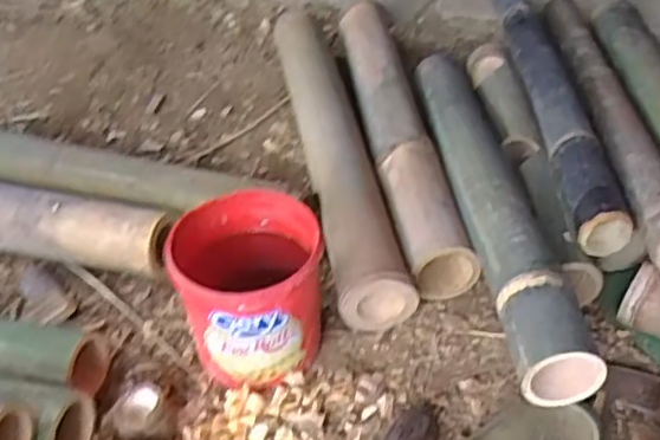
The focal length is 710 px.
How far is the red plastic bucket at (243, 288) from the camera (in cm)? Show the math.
Opposite edges: (238, 190), (238, 387)
Physical span ≈ 20.1 cm
Apparent span = 387 - 190 = 197 px
Depth = focal length × physical span / apparent span = 710 × 20.1 / 197 = 72.4 cm
